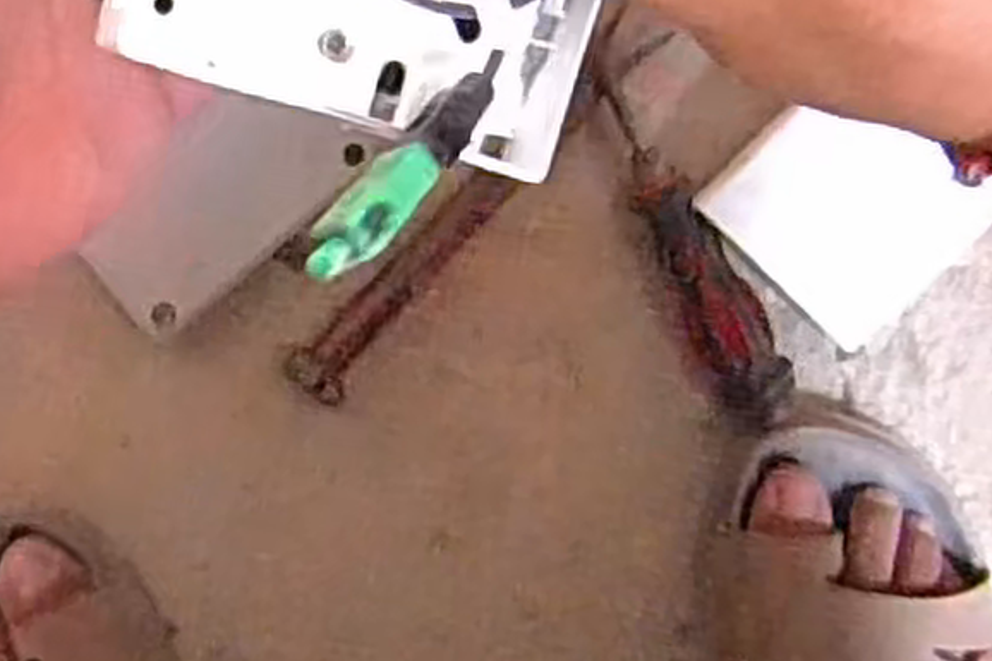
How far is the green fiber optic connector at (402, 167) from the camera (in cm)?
21.7
